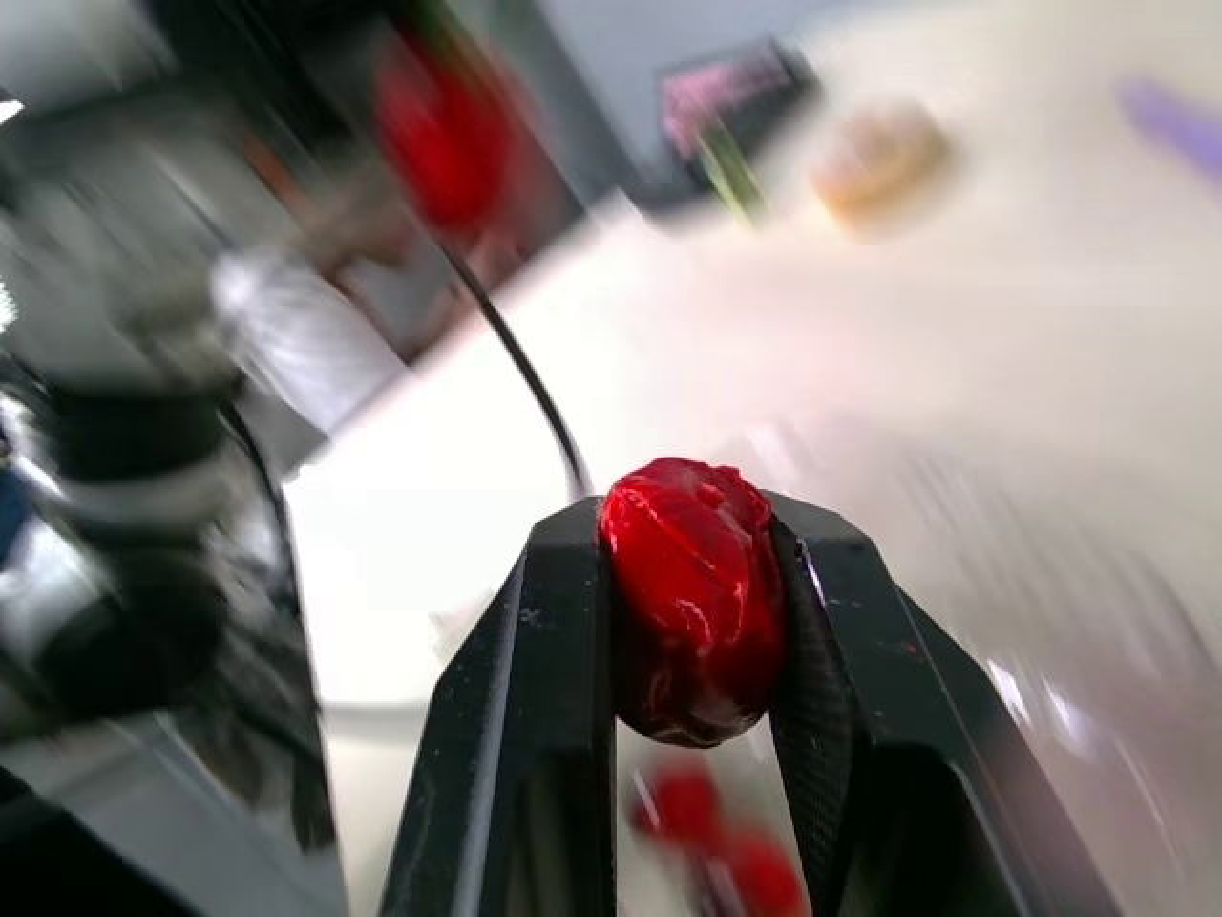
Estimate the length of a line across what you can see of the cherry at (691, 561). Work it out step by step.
Actual span ≈ 3.0 cm
Opposite edges: (682, 459), (709, 746)
Span in pixels = √((709 - 682)² + (746 - 459)²) = 288 px
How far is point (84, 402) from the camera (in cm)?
22.8
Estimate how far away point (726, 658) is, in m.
0.069
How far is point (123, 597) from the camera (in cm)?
24.8
